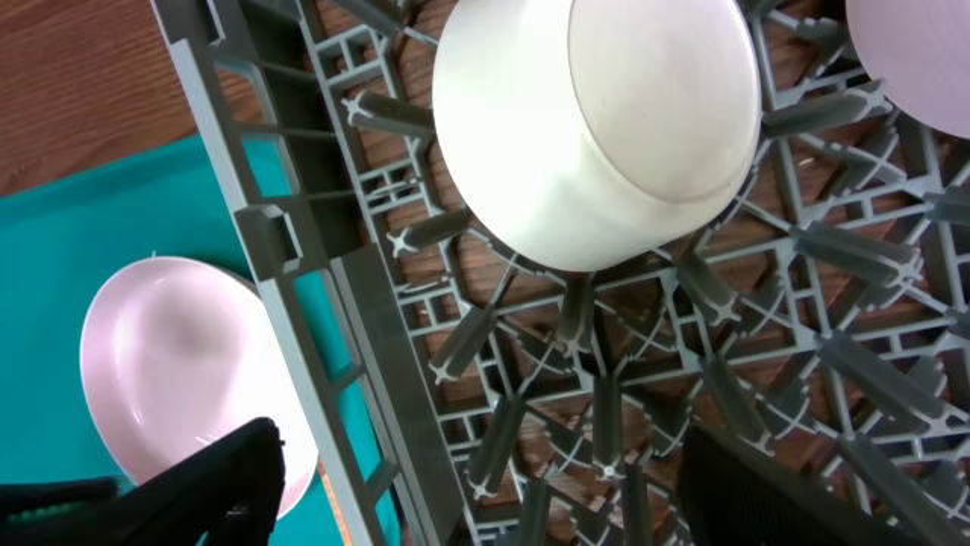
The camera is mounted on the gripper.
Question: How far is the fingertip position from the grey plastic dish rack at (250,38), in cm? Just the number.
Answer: 21.1

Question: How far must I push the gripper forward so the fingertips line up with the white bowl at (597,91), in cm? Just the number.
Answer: 7.3

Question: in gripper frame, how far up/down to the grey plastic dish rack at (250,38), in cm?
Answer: up by 7.5

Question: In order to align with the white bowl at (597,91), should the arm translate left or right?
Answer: right

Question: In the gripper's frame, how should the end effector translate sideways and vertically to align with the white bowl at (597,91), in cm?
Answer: right by 3.2 and up by 6.0

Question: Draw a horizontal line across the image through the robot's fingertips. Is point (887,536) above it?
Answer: no

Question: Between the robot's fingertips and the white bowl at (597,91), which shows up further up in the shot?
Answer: the white bowl at (597,91)

